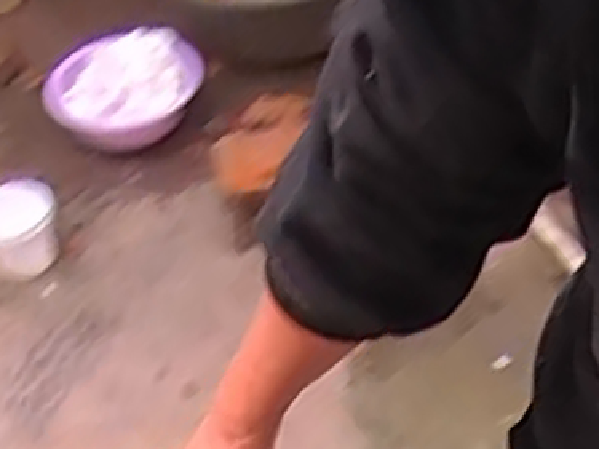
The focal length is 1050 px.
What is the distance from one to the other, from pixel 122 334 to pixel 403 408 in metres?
0.472

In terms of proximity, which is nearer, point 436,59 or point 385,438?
point 436,59

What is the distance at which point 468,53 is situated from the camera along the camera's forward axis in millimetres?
359

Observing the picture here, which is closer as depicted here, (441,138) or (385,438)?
(441,138)

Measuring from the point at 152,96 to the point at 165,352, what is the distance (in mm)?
503

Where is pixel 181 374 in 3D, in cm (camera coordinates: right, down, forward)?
(-18.5, 23.5, 162.2)

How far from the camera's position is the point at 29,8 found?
2.198m

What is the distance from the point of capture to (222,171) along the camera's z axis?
1810 millimetres

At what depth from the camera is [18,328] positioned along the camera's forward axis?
1.692m

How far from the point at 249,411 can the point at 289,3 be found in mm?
1564

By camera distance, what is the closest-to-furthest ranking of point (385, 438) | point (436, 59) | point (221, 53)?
point (436, 59)
point (385, 438)
point (221, 53)

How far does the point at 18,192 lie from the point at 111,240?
0.181 m

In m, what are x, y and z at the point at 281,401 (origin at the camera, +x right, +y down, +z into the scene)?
(-0.010, 0.100, 0.585)

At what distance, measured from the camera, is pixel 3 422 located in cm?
156.5

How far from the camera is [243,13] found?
202.2cm

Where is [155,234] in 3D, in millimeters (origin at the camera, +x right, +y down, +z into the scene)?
(-251, 17, 1824)

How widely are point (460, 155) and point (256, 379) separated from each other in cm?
21.9

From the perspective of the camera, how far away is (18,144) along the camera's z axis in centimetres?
195.3

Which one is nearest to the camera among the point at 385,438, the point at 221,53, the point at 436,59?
the point at 436,59

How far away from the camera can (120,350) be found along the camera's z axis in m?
1.659

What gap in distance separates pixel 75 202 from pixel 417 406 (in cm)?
72.0

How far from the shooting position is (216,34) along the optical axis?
6.547ft
